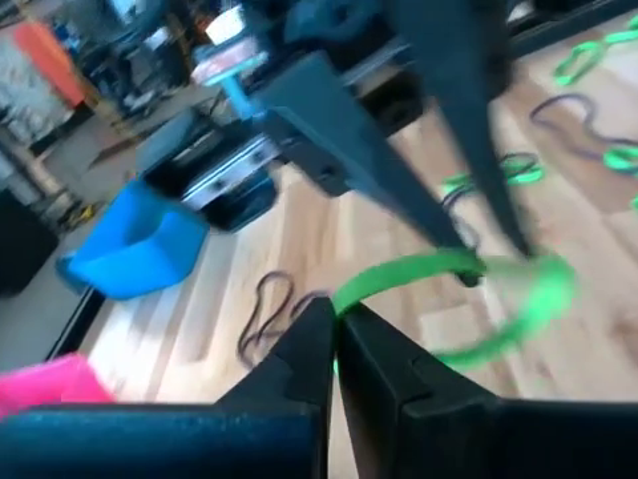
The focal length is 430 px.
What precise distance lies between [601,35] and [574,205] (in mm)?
283

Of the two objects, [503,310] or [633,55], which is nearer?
[503,310]

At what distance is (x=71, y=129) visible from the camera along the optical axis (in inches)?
183.96

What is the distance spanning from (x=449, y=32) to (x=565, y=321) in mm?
203

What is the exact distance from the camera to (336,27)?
14.2cm

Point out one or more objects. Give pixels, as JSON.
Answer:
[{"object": "green rubber band", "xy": [508, 314]}]

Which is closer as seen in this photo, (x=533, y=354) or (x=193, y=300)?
(x=533, y=354)

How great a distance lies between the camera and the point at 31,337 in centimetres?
242.0

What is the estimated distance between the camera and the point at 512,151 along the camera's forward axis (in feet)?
1.30

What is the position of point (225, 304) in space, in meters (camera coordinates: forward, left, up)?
(0.404, 0.089, -0.061)

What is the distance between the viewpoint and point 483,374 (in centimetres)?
25.2

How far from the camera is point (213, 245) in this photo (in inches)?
19.67

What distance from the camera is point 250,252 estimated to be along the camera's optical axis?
1.494 feet

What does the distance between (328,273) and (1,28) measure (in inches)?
206.97

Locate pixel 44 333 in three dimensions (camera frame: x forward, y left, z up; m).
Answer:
(2.392, 1.589, -0.543)

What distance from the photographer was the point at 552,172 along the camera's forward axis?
1.163ft

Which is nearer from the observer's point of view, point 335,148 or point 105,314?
point 335,148

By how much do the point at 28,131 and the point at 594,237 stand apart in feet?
16.43
